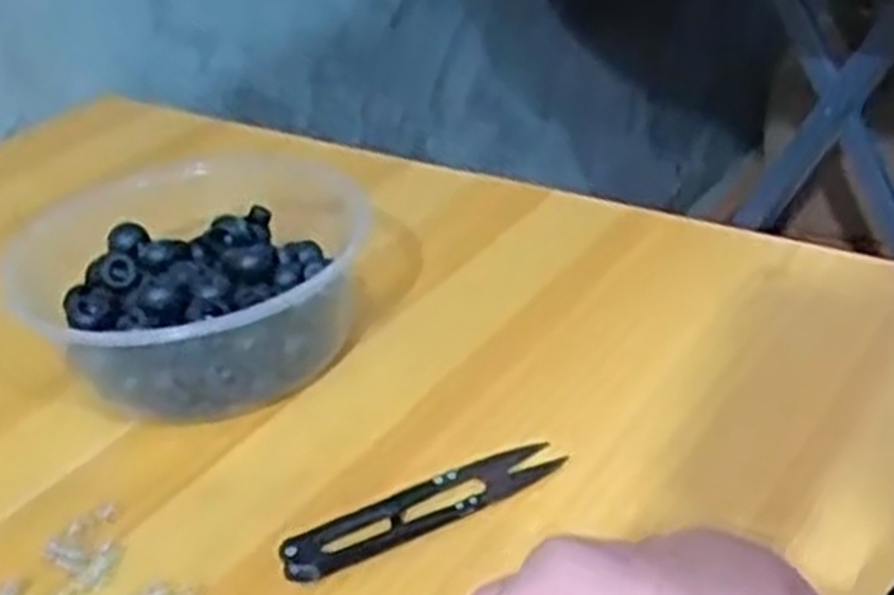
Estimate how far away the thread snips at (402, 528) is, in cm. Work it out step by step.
Endpoints: (283, 573), (562, 456)
Actual span ≈ 10.2 cm
Span in the image = √((562 - 283)² + (573 - 456)²) = 303 px
Focal length ≈ 1130 px
Distance from the camera = focal length × actual span / span in the image = 1130 × 10.2 / 303 = 38.0 cm
